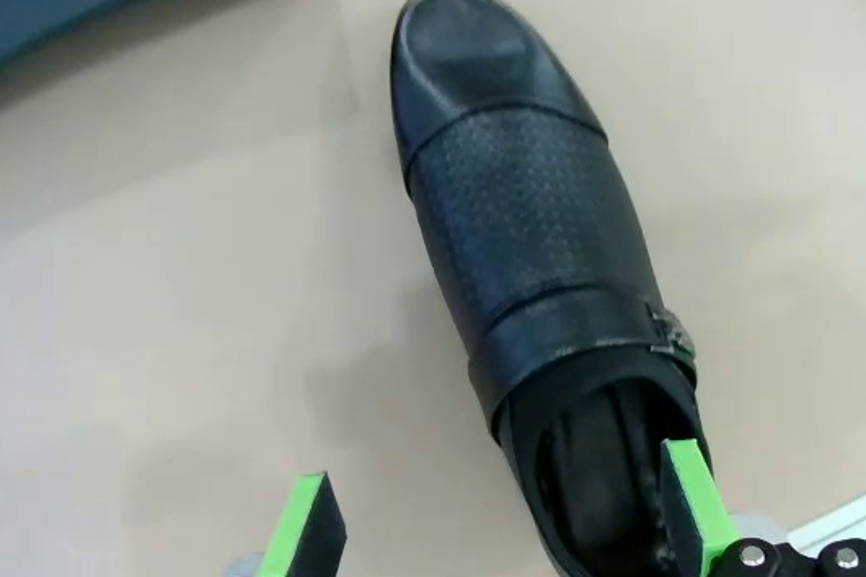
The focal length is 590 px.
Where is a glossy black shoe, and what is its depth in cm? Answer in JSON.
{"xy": [581, 370], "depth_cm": 17.5}
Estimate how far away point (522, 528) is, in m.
0.281
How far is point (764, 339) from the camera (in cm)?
27.9
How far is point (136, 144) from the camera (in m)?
0.236
